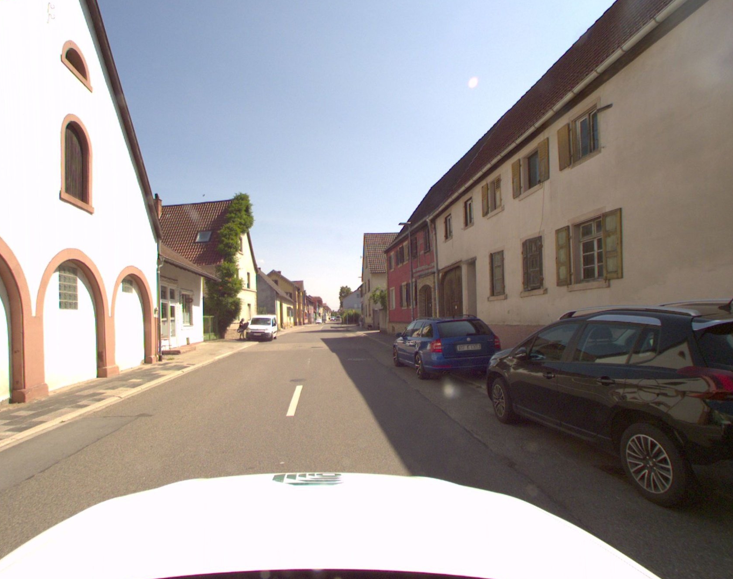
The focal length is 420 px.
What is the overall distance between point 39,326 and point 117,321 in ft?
13.7

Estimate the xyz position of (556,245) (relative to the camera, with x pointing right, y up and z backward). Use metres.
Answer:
(4.55, 1.05, -11.42)

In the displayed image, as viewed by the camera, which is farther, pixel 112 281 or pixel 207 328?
pixel 207 328

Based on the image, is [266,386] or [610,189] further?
[610,189]

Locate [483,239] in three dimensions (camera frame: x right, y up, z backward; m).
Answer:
(3.91, 1.68, -15.75)

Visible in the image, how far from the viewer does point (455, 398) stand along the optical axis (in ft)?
25.1

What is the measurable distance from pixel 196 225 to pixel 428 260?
741 inches

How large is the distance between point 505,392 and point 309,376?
5.53 meters

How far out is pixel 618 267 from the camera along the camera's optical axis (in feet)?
30.6

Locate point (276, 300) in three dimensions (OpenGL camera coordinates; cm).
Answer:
(-1114, -129, -4936)

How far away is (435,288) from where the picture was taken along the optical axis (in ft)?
68.7

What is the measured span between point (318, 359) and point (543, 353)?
9.87m

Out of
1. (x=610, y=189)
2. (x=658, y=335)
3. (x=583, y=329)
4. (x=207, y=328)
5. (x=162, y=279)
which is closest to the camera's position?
(x=658, y=335)

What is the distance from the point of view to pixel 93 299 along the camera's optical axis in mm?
10323

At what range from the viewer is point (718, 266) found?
741 centimetres

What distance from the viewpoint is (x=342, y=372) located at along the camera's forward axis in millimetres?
10992

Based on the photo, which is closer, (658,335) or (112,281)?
(658,335)

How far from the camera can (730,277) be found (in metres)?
7.22

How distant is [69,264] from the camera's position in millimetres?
9280

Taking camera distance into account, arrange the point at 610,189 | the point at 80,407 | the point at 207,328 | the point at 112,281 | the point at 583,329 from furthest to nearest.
the point at 207,328, the point at 112,281, the point at 610,189, the point at 80,407, the point at 583,329

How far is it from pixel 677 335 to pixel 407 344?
783cm

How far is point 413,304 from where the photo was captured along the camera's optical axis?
24.0 m

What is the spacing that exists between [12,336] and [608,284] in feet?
39.2
